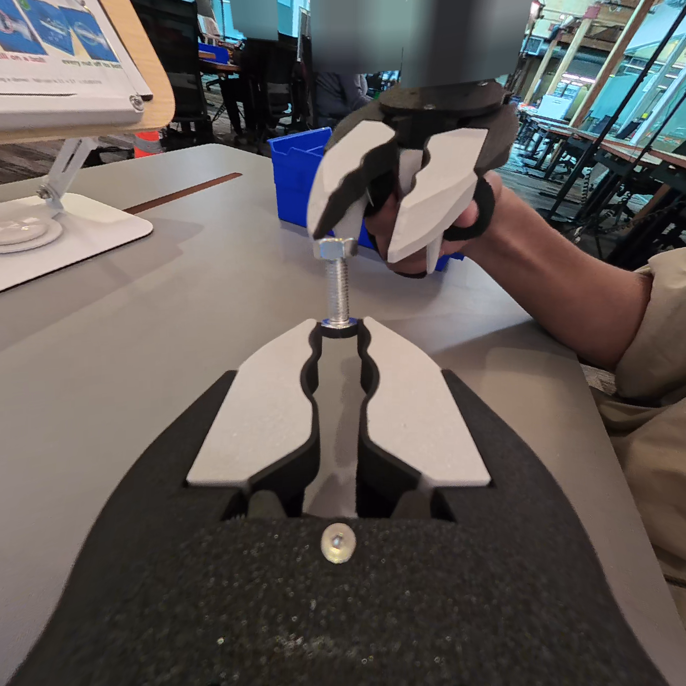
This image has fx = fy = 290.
From the camera's viewpoint, the farther of the point at <434, 427> and the point at <68, 533> is the point at <68, 533>.
The estimated distance from the point at <161, 183> to the point at <191, 437> is five hundred sixty-one millimetres.
In camera coordinates, the point at <674, 218> has a depth of two thousand fifty-five millimetres.
From the viewpoint of this photo, the point at <161, 183> is four hundred seventy-six millimetres away.
